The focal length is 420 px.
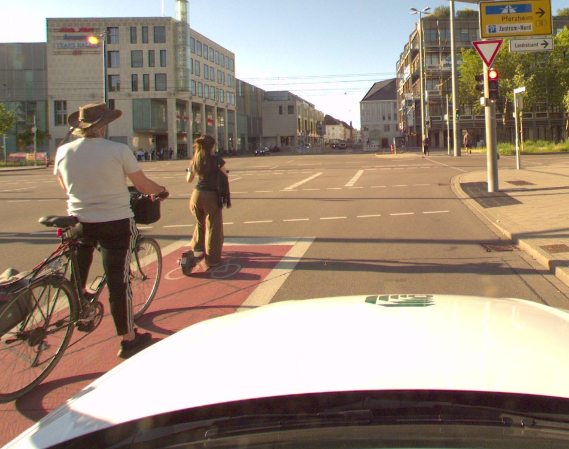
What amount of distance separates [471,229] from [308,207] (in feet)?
13.3

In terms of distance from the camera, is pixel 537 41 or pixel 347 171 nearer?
pixel 537 41

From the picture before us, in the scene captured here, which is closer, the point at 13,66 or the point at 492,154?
the point at 492,154

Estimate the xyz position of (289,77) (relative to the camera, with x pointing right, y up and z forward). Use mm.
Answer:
(326, 11544, 33245)

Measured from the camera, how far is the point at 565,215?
654 cm

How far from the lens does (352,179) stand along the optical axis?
50.4 feet

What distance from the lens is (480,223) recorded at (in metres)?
6.88

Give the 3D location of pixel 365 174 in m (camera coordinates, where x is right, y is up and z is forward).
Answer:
(3.46, 2.00, 17.64)

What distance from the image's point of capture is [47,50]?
67.4m

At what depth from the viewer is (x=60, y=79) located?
6784 cm

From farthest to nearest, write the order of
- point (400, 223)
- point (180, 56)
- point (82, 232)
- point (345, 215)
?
point (180, 56), point (345, 215), point (400, 223), point (82, 232)

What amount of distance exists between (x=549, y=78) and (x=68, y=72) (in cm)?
6831

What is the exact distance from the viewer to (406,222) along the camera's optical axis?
288 inches

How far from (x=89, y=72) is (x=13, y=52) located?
10903 mm

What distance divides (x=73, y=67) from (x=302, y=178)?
2446 inches

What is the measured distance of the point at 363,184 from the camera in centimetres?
1360

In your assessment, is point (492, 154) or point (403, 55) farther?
point (403, 55)

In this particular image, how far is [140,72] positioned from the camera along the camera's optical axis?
6574 centimetres

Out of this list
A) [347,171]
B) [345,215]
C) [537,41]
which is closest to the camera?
[345,215]

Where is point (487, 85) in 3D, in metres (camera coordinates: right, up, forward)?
(26.84, 17.64, 49.39)

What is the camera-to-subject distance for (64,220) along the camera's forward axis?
10.6 feet

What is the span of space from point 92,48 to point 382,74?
50.9m

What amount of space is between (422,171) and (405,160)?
7.32m
